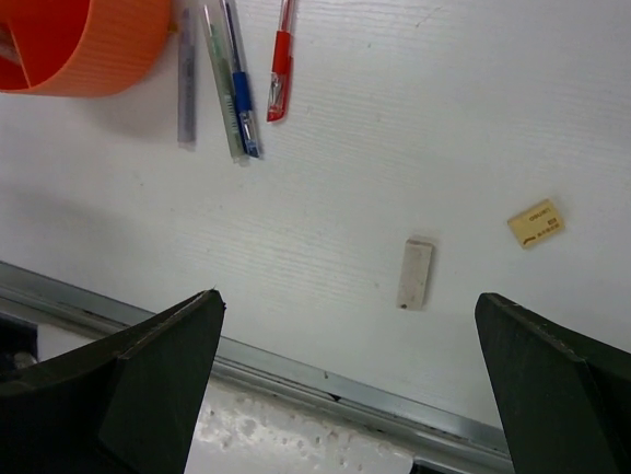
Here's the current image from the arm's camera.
is the gripper right of the red pen at (282, 59)
(yes/no) Yes.
is the gripper right of the blue pen at (244, 103)
(yes/no) Yes.
What's the range from the camera to the blue pen at (244, 103)? Roughly is fine. Reply in plain English. It's 0.33 metres away.
How far is the red pen at (282, 59) from where the picture was taken? Roughly is fine. Reply in plain English. About 0.32 metres from the camera.
